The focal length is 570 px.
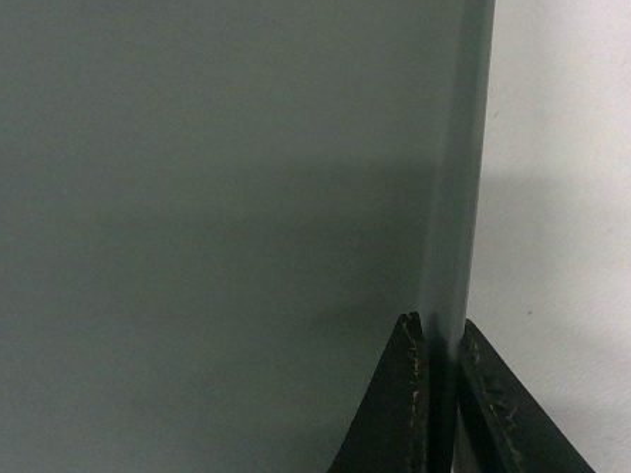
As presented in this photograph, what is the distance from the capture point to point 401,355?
0.278 ft

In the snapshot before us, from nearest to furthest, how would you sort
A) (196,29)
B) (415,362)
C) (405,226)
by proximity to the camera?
(415,362) < (405,226) < (196,29)

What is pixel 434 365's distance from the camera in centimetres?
9.3

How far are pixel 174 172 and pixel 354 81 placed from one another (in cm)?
4.8

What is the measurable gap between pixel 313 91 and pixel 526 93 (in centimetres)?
5.6

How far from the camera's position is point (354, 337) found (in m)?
0.11

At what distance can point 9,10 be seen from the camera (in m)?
0.18

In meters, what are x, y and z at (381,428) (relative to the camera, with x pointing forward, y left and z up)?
(0.072, -0.008, -0.024)

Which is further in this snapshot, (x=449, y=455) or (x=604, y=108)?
(x=604, y=108)

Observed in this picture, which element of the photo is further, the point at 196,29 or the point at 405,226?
the point at 196,29

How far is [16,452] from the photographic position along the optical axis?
11.6 cm

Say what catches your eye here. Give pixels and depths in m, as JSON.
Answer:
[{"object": "tray", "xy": [164, 213], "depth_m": 0.131}]

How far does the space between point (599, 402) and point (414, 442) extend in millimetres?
59

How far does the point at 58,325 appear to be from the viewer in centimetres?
12.4

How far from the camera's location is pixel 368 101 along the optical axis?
0.436ft

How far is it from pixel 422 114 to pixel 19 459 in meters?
0.11

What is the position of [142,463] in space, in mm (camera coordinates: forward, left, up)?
(109, 31, -41)

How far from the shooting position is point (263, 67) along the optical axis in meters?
0.14
